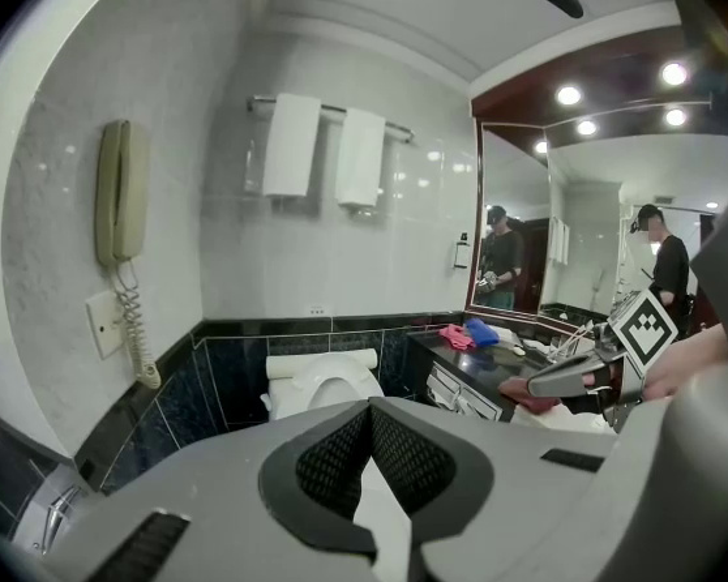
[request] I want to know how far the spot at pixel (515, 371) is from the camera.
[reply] approximately 0.546 metres
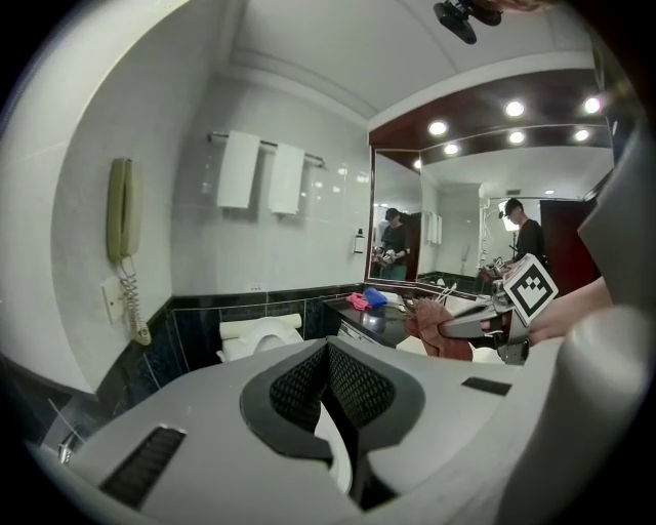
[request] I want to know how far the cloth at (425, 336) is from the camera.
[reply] approximately 0.221 metres
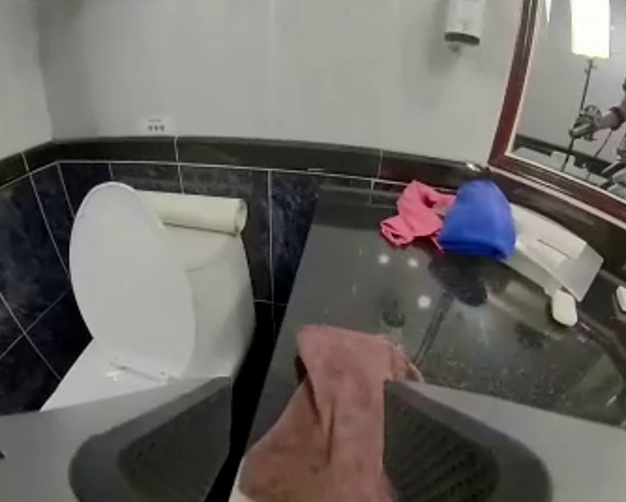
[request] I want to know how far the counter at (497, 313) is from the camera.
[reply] approximately 0.302 metres
